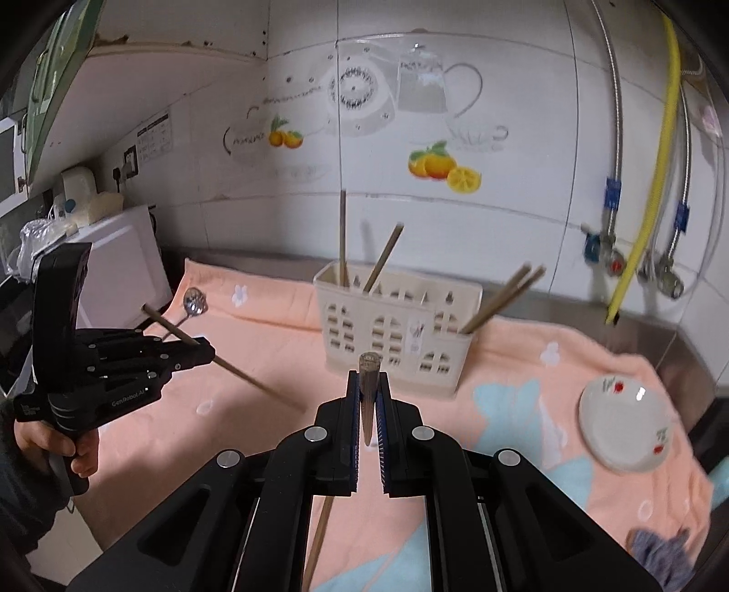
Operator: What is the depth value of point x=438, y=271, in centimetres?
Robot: 40.7 centimetres
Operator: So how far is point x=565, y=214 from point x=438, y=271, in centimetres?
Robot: 21.2 centimetres
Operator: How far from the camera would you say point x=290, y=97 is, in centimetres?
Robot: 32.5 centimetres
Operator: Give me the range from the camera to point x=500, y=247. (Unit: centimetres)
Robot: 35.5 centimetres
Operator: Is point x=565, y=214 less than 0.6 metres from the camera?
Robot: yes
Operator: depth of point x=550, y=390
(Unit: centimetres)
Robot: 34.2 centimetres
